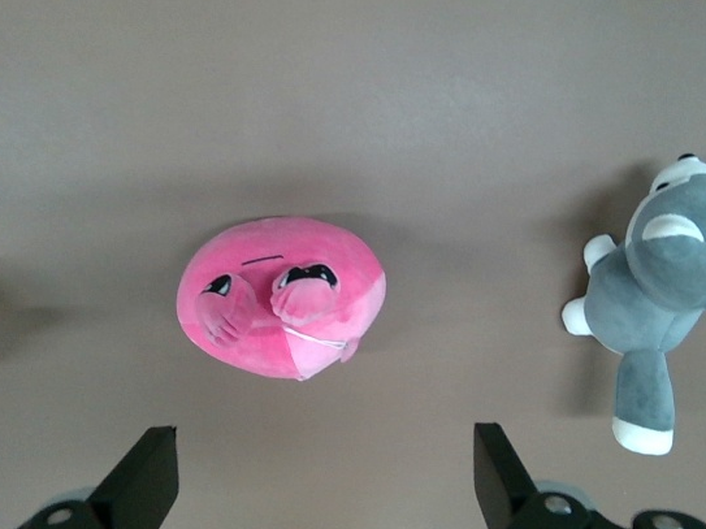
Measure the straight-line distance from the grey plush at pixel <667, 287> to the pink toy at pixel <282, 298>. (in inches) Roughly 12.6 inches.
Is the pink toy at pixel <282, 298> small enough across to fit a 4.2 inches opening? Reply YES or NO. NO.
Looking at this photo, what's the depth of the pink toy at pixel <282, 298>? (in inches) Roughly 14.0 inches.
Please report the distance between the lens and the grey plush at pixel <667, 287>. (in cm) Roughly 42.1 centimeters.
